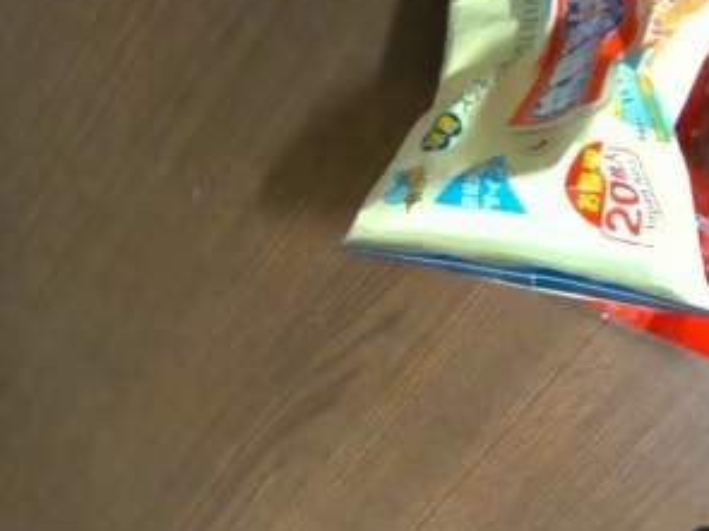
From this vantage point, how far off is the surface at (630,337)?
Around 36.8 cm.

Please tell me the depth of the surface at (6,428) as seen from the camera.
Around 41.2 cm.

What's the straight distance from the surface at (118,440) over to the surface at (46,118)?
Around 17.1 cm.

